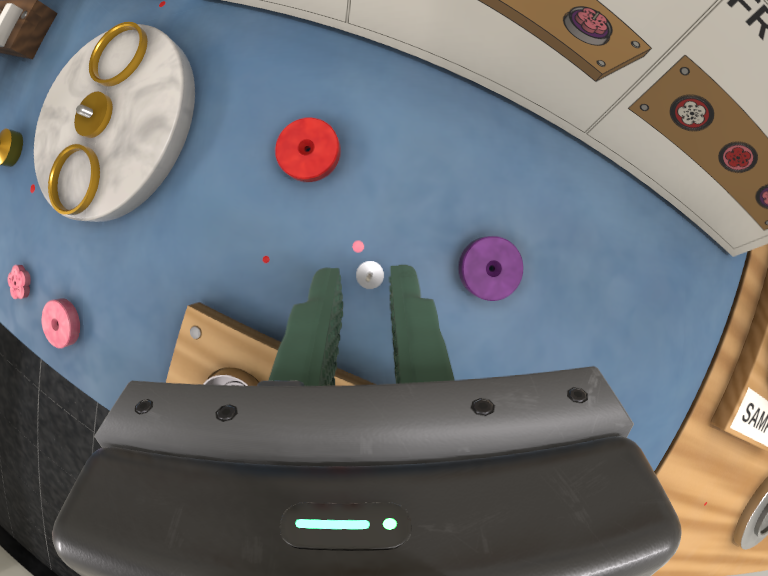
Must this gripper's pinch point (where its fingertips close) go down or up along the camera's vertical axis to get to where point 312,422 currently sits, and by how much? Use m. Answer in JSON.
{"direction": "down", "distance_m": 0.026}

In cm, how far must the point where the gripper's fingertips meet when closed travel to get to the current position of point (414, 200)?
6.6

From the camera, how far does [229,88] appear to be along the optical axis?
0.643ft

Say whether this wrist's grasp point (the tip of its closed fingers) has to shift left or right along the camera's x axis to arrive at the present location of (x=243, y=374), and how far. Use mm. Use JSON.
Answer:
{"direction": "left", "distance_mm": 69}

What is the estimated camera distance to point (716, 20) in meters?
0.09

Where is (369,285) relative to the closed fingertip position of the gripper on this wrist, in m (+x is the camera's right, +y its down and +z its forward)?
(0.000, -0.001, 0.044)

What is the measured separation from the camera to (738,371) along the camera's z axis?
8.29 inches

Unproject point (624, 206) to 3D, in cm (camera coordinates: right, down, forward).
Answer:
(15.1, -5.1, 20.4)

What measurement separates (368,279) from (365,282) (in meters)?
0.03

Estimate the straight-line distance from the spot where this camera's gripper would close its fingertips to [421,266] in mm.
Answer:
53

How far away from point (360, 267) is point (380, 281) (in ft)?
0.04

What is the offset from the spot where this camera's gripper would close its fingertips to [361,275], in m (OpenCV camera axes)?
(-0.004, -0.006, 0.043)

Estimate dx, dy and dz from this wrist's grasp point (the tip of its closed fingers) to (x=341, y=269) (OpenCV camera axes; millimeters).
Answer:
(-15, -10, 44)

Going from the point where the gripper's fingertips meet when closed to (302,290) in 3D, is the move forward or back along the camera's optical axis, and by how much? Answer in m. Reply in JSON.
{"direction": "forward", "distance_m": 0.045}

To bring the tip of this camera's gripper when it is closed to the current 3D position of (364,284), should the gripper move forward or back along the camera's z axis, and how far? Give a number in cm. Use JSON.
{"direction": "forward", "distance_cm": 4.4}

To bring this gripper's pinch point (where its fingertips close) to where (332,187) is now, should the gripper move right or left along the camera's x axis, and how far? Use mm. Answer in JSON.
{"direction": "left", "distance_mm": 20}

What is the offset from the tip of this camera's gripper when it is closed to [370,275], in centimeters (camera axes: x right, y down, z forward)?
(0.1, -0.6, 2.9)

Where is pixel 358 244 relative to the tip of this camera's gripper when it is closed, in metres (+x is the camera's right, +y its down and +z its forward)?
(-0.006, -0.023, 0.042)

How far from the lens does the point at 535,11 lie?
0.439 ft
